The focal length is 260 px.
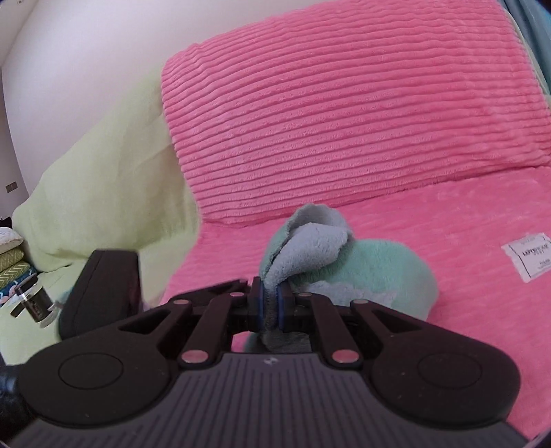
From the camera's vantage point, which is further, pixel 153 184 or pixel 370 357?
pixel 153 184

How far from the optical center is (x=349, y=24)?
0.382 meters

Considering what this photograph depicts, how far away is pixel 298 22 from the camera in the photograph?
1.357ft

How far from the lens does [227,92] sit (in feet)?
1.569

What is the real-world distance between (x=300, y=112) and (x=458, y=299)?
0.406m

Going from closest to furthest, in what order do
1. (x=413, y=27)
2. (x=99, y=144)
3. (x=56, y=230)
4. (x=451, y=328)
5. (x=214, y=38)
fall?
(x=451, y=328) → (x=413, y=27) → (x=214, y=38) → (x=99, y=144) → (x=56, y=230)

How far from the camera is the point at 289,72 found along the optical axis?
0.432 meters

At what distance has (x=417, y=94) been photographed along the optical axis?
1.255ft

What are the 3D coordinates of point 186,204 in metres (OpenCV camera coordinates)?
(-0.235, -0.055, 0.669)

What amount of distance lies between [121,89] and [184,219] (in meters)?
0.491

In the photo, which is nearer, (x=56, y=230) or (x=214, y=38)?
(x=214, y=38)

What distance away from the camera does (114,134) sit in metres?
0.618

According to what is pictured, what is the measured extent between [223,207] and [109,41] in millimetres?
726

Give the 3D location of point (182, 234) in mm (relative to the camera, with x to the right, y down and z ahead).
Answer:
(-259, 28, 709)

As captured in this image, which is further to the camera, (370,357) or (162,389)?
(370,357)

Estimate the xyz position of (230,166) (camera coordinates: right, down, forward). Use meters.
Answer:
(-0.091, -0.123, 0.534)

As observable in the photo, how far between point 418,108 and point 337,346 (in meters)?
0.485

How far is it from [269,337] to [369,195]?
434 mm

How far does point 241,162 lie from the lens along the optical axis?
522mm

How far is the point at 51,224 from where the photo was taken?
2.851 ft

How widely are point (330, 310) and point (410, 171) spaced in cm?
44.3

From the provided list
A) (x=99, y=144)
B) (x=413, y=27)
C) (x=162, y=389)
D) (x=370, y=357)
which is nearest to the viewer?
(x=162, y=389)

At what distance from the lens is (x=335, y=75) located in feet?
1.353
